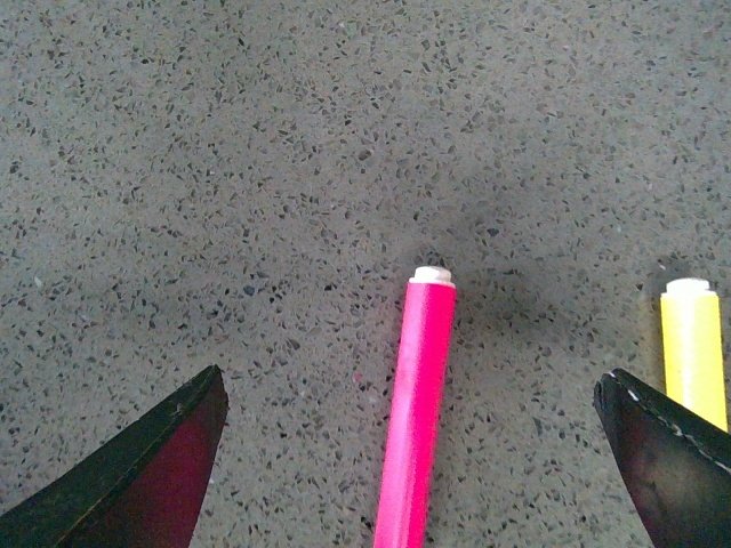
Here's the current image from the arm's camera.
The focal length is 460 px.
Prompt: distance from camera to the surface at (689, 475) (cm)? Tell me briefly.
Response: Roughly 7.4 cm.

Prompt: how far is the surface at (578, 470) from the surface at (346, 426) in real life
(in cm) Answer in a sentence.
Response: I'd say 7.6 cm.

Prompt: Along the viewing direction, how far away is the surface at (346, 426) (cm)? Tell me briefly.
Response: 14.9 cm from the camera.

